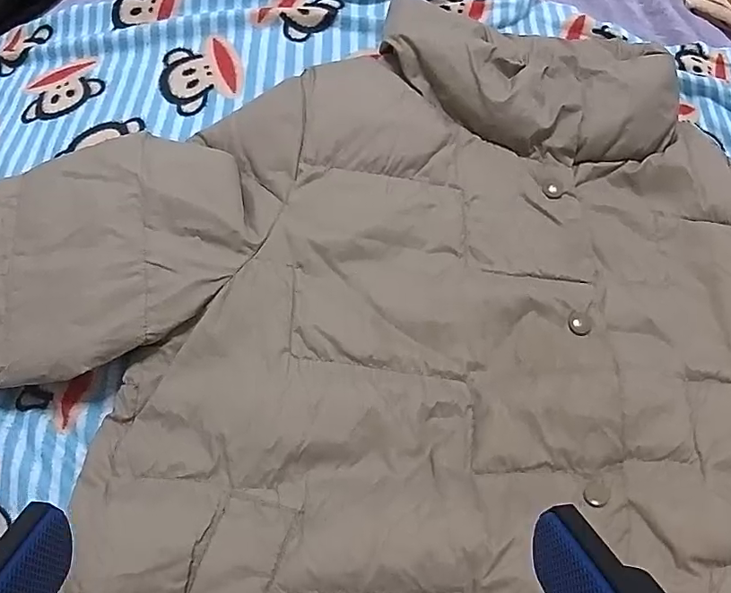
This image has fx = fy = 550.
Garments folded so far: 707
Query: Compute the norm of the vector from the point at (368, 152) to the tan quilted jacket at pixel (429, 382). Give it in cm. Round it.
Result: approximately 15 centimetres
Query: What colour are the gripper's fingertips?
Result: They are blue and black.
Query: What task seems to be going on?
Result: It looks like a garment is laid out to be handled, perhaps for folding.
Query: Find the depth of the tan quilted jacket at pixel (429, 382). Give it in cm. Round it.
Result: approximately 30 centimetres
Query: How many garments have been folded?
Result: 707 garments have been folded so far.
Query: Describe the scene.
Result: A tan quilted jacket with a high collar and round snap buttons is spread out on a blue and white striped blanket printed with cartoon monkey faces. Two dark gripper fingers reach in from the bottom edge of the view.
